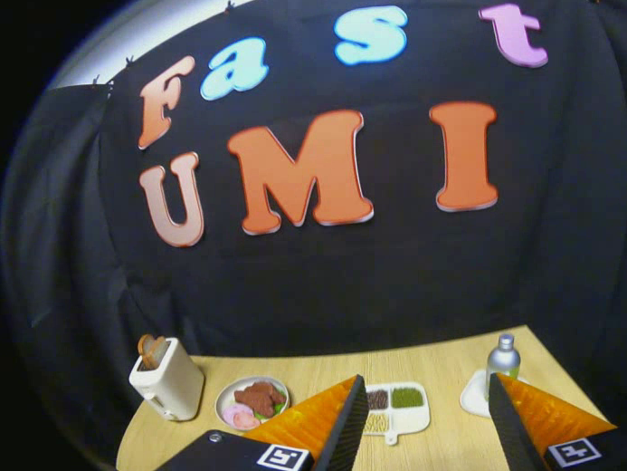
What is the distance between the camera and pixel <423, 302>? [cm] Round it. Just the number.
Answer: 71
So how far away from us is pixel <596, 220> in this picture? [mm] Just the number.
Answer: 473
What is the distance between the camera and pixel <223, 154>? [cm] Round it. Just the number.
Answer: 74
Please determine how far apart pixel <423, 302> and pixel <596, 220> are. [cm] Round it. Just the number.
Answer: 52
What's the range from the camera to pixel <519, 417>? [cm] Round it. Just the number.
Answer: 7
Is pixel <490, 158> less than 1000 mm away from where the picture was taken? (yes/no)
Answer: yes
